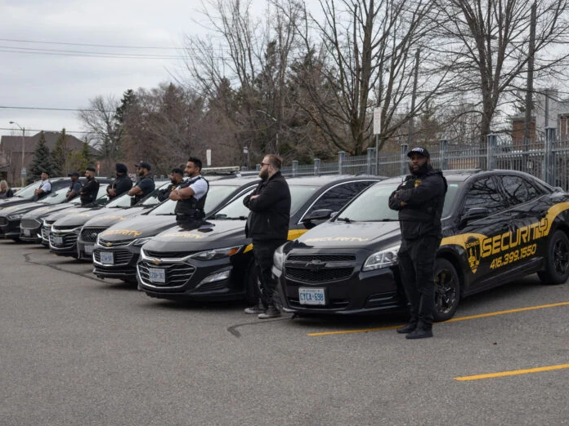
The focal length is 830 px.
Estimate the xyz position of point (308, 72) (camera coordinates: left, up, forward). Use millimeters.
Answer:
(-685, 3999, 23398)

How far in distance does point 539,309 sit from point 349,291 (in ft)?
7.74

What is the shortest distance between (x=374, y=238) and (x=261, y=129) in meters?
23.4

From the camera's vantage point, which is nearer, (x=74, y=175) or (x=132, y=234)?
(x=132, y=234)

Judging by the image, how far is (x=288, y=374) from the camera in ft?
21.4

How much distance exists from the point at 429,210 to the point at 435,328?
4.21 ft

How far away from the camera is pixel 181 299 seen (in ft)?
32.9

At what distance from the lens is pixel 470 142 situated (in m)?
30.0

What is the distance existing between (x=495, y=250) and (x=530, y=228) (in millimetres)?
941

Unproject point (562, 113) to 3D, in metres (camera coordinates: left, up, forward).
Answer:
(-16.18, 5.82, 47.59)

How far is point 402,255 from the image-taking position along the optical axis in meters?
7.84

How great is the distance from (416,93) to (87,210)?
509 inches

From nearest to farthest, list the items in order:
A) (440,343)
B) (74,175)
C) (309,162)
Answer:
(440,343)
(74,175)
(309,162)

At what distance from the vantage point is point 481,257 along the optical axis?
8.94 m

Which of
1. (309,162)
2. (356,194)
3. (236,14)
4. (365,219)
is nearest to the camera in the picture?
(365,219)

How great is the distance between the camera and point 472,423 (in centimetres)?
511

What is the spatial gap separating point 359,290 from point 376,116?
28.1ft

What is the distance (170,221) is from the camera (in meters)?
11.9

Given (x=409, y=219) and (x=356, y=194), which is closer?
(x=409, y=219)

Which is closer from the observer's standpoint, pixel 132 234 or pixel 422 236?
pixel 422 236

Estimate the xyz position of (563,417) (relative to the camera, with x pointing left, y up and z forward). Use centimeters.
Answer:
(-176, -129, 516)

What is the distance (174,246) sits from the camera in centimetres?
1002

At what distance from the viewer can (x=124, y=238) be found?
11.6 m
